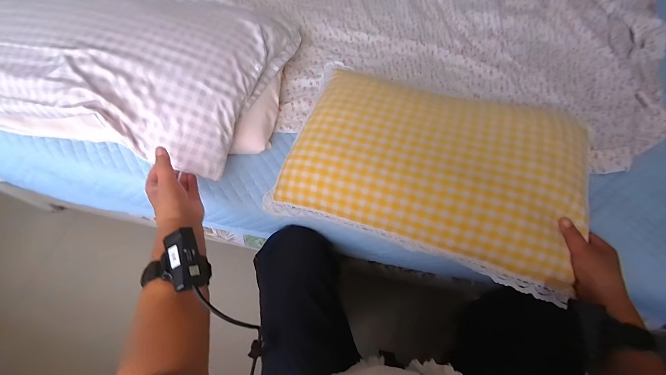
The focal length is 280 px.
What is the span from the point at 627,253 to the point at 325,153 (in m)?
0.570

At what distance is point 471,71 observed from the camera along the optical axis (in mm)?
711

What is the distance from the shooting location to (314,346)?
1.451 feet

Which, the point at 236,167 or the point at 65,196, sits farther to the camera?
the point at 65,196

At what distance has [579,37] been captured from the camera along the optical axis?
2.524 ft

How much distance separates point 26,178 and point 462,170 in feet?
2.872

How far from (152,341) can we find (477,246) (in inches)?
17.31

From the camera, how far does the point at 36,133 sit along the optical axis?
54.7cm

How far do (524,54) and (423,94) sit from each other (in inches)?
16.02

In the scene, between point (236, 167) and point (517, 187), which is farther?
point (236, 167)

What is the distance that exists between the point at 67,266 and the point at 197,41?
3.250ft

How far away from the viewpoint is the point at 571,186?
1.511 feet

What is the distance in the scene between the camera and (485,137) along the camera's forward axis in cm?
50.3

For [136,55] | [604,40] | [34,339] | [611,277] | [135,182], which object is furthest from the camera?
[34,339]

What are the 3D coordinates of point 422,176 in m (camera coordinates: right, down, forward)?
(0.148, -0.019, 0.467)

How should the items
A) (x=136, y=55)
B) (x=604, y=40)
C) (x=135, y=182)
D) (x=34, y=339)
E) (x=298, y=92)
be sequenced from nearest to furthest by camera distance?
1. (x=136, y=55)
2. (x=135, y=182)
3. (x=298, y=92)
4. (x=604, y=40)
5. (x=34, y=339)

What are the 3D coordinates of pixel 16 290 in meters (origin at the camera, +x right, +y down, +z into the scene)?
(-1.001, 0.326, 0.889)

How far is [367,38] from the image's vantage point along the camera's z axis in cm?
74.2

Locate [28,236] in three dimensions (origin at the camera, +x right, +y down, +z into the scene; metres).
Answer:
(-0.993, 0.158, 0.915)

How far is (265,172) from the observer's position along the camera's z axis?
0.546 metres

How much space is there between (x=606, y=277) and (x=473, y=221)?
191mm

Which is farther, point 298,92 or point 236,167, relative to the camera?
point 298,92

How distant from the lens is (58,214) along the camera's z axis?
3.189ft
